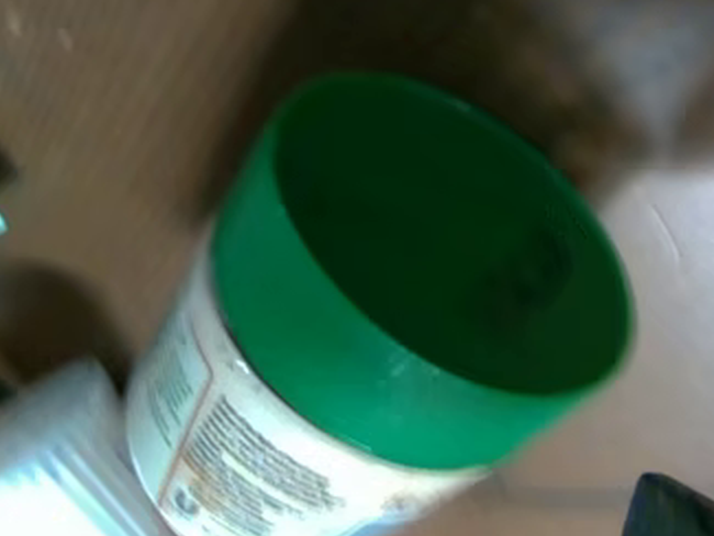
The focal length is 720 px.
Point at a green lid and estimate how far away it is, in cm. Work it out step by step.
Location: (422, 291)
Endpoints: (264, 130), (555, 420)
Size in pixels = sqrt((555 - 264)^2 + (420 - 130)^2) = 411 px
Physical size: about 5.7 cm
Depth = focal length * physical size / size in pixels = 720 * 5.7 / 411 = 10.0 cm
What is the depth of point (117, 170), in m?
0.196
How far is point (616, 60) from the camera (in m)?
0.119
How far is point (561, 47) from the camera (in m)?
0.122
